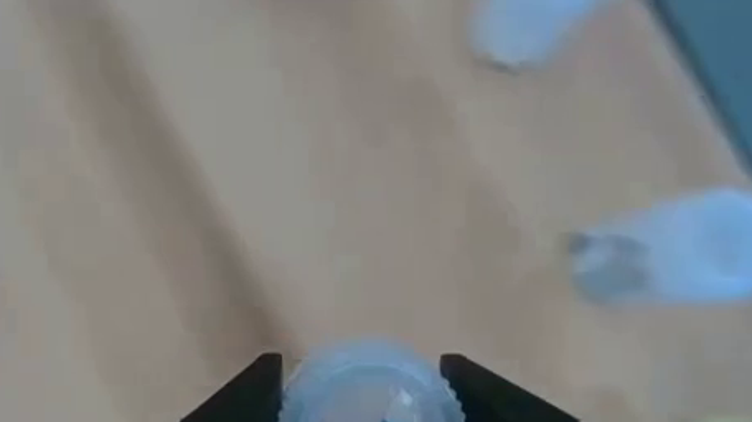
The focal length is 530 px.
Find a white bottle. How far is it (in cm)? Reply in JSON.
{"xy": [698, 251], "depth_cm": 15.1}
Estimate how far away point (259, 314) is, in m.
0.248
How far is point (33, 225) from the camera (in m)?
0.249
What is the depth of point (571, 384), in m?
0.203
